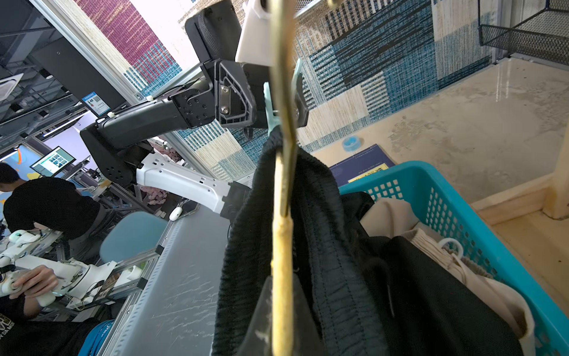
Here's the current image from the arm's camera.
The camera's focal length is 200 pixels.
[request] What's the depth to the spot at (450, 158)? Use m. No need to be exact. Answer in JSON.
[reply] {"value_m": 0.42}
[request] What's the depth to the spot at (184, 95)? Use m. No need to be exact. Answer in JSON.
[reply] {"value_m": 0.33}
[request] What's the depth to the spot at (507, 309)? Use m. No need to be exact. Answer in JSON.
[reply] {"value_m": 0.17}
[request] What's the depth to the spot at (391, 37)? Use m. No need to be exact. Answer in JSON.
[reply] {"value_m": 0.56}
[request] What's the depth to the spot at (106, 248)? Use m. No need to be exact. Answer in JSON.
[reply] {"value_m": 1.25}
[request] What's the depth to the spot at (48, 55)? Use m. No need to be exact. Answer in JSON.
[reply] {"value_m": 0.65}
